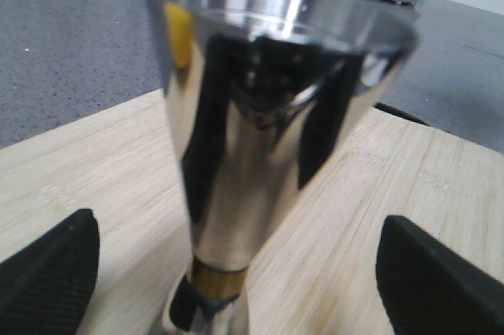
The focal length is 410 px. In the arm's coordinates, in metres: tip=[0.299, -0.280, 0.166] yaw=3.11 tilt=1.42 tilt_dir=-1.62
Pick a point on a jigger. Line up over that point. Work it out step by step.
Jigger: pixel (278, 60)
Where the gripper would land: (241, 240)
Offset right in the image ≈ -0.006 m, ignoring height (the point only appears right of the landing spot because of the viewpoint)
Offset up in the image ≈ -0.034 m, ignoring height (the point only appears above the landing spot because of the viewpoint)
Image right, in the arm's axes = (cos(yaw), sin(yaw)) = (cos(3.11), sin(3.11)) = (-1.000, 0.032)
Image up, in the arm's axes = (-sin(yaw), cos(yaw)) = (-0.032, -1.000)
Move = offset right × image right + offset up × image up = -0.006 × (-1.000, 0.032) + (-0.034) × (-0.032, -1.000) = (0.007, 0.034) m
New position = tip + move = (0.299, -0.280) + (0.007, 0.034) = (0.306, -0.246) m
Distance to move = √(0.007² + 0.034²) = 0.035 m
Lined up already (within 0.02 m)? 0.035 ≥ 0.02, so no
